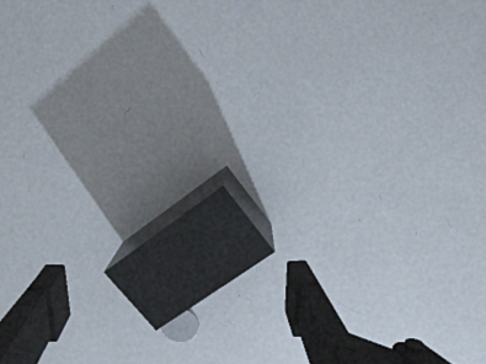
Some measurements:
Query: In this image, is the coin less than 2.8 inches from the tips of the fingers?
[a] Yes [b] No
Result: b
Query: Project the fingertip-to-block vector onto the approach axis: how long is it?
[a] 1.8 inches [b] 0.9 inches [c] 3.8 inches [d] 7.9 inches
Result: a
